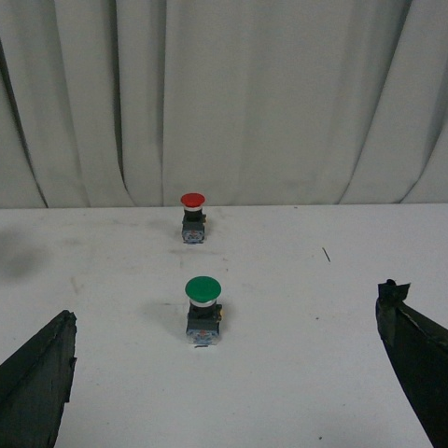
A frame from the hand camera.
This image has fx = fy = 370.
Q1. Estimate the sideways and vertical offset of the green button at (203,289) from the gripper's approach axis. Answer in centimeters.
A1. right: 1.4 and down: 18.2

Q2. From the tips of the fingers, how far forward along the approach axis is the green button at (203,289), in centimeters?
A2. 23.0

